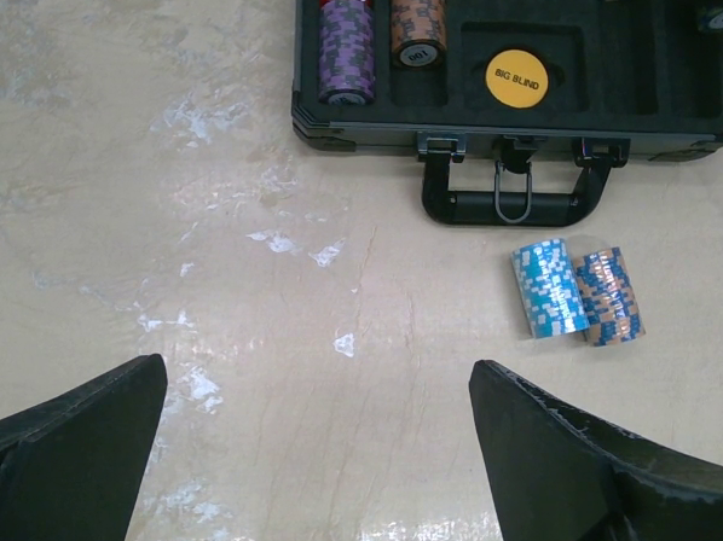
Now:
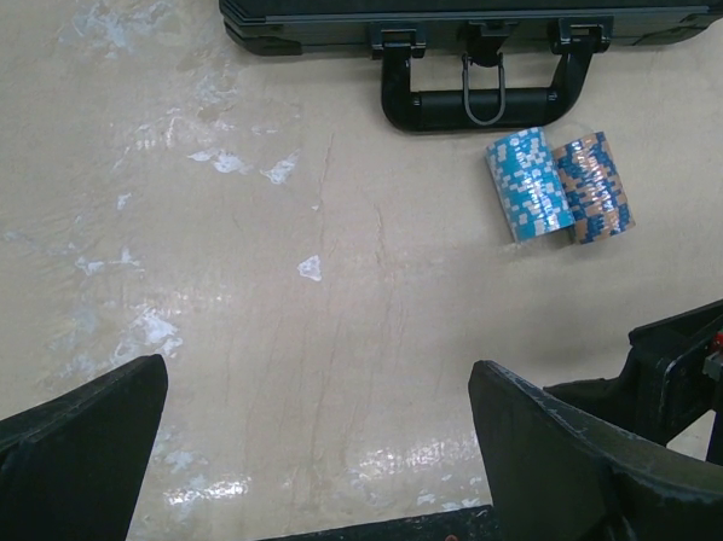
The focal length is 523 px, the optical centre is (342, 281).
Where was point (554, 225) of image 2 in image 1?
[570, 327]
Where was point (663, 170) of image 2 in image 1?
[674, 284]
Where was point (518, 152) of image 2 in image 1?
[540, 260]
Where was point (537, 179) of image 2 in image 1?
[557, 285]
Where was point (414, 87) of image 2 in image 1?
[451, 186]
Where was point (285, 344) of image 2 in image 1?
[315, 412]
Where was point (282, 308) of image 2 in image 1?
[315, 378]
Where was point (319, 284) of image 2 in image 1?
[351, 360]
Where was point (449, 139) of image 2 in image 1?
[479, 240]
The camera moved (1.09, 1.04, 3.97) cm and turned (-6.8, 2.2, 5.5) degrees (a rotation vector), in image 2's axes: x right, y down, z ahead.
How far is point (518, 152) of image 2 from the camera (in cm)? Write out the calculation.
Same point in image 1: (540, 260)
Lens distortion: small
Corrected for the turn = (540, 260) rotated by (6.8, -2.2, -5.5) degrees = (514, 180)
Shift in y = 180 - 152 = 28 px
Pixels from centre = 180 - 281 = -101 px
Depth = (focal length × move down - pixels from centre × move ahead) / shift = (523 × 1.04 - (-101) × 3.97) / 28 = (543.92 - (-400.97)) / 28 = 944.89 / 28 = 33.7 cm
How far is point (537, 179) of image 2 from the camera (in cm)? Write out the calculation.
Same point in image 1: (557, 285)
Lens distortion: small
Corrected for the turn = (557, 285) rotated by (6.8, -2.2, -5.5) degrees = (532, 204)
Shift in y = 204 - 179 = 25 px
Pixels from centre = 204 - 281 = -77 px
Depth = (focal length × move down - pixels from centre × move ahead) / shift = (523 × 1.04 - (-77) × 3.97) / 25 = (543.92 - (-305.69)) / 25 = 849.61 / 25 = 34.0 cm
